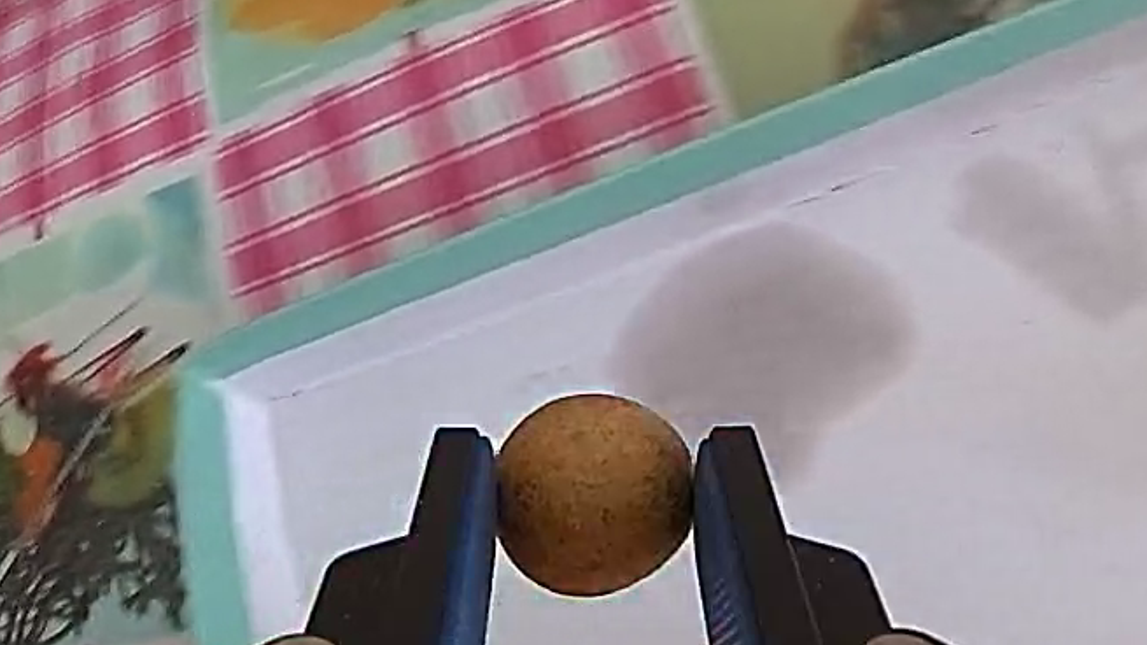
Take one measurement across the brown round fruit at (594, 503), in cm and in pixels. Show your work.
Real size ≈ 2.4 cm
Opposite edges: (594, 393), (594, 598)
Size in the image = 598 - 393 = 205 px
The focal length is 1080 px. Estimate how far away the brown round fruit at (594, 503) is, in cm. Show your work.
Distance from the camera = focal length × real size / size in the image = 1080 × 2.4 / 205 = 12.6 cm
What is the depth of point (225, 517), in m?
0.201
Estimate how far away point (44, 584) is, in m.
0.234
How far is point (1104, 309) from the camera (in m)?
0.185
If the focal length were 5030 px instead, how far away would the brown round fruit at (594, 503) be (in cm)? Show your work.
Distance from the camera = focal length × real size / size in the image = 5030 × 2.4 / 205 = 58.9 cm
